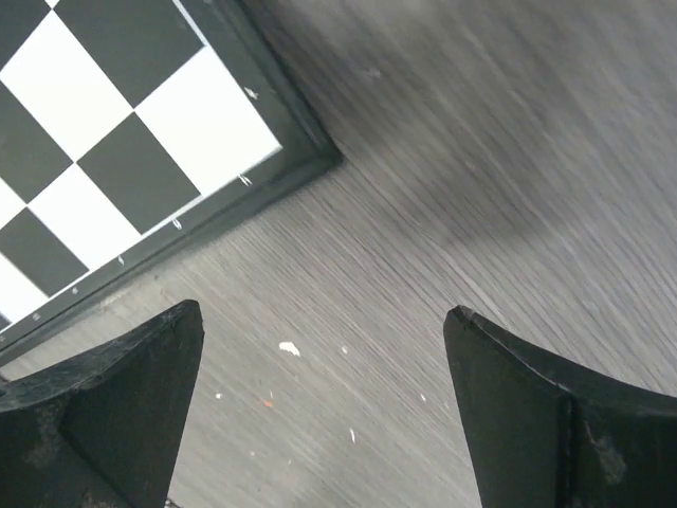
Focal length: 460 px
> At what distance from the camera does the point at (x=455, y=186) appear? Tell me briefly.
About 16.1cm from the camera.
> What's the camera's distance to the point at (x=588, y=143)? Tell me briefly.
The camera is 14.5cm from the point at (x=588, y=143).
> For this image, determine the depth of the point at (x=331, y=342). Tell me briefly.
Estimated at 21.2cm.
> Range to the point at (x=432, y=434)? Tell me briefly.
It's 23.0cm away.
